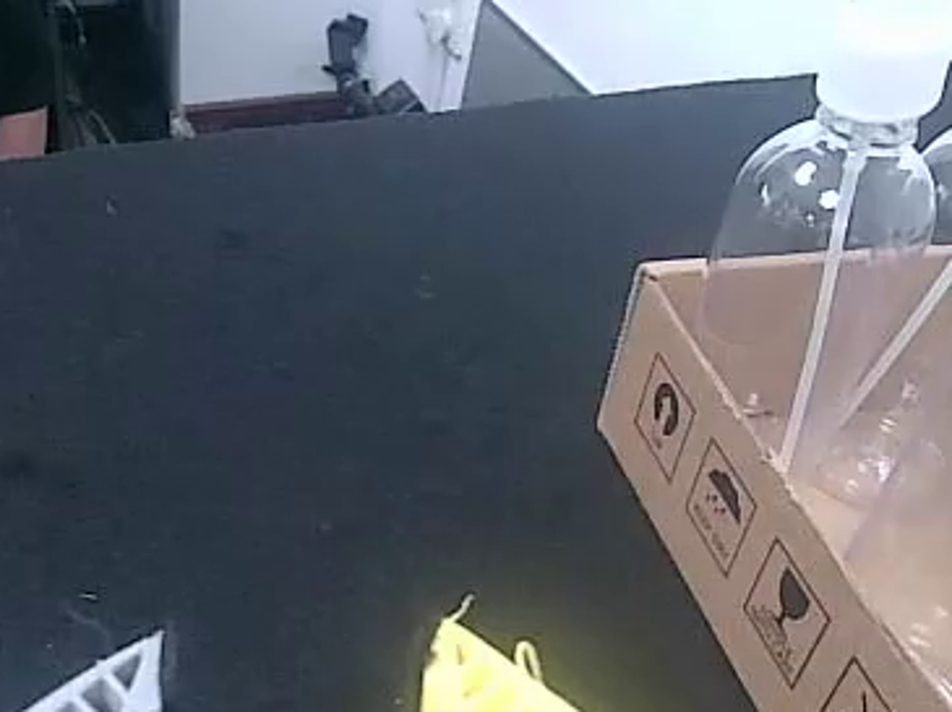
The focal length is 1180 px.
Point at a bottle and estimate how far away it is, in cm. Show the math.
Position in the image: (838, 186)
Edge pixels: (759, 149), (932, 206)
Size in pixels = √((932 − 759)² + (206 − 149)²) = 182 px
Actual size ≈ 3.3 cm
Distance from the camera = focal length × actual size ÷ size in pixels = 1180 × 3.3 ÷ 182 = 21.4 cm
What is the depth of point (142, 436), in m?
0.330
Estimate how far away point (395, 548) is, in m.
0.303
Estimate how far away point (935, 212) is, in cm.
22.9
